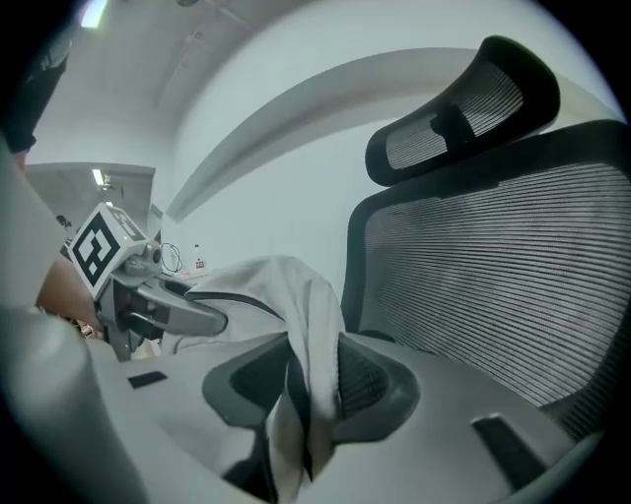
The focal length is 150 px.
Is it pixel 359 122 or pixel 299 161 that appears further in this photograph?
pixel 299 161

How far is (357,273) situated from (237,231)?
0.715 meters

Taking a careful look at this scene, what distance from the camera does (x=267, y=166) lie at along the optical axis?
2.067 feet

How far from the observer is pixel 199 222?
3.508ft

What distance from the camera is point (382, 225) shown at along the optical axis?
308mm

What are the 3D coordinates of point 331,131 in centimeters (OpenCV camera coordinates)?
(5.9, -45.5, 46.3)

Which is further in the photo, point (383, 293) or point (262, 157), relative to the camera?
point (262, 157)

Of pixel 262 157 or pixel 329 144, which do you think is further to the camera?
pixel 262 157

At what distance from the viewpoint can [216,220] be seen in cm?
90.5

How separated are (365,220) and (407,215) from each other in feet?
0.382

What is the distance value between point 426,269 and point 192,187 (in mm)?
1528

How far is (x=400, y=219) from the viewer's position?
10.33 inches

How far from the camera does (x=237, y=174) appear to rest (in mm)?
753

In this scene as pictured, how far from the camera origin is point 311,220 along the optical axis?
1.775 feet

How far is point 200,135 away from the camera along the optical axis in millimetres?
729

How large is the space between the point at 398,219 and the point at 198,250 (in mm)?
1475

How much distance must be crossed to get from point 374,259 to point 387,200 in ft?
0.440

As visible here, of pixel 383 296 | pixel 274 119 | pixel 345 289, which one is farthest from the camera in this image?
pixel 274 119

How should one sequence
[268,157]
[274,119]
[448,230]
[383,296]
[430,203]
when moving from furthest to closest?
[268,157] > [274,119] > [383,296] > [430,203] > [448,230]

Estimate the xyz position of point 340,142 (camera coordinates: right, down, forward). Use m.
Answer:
(0.088, -0.395, 0.454)

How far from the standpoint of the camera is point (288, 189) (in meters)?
0.581

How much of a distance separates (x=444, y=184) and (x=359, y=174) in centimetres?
30.4

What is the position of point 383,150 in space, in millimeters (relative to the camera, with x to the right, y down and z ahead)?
(142, -218, 262)
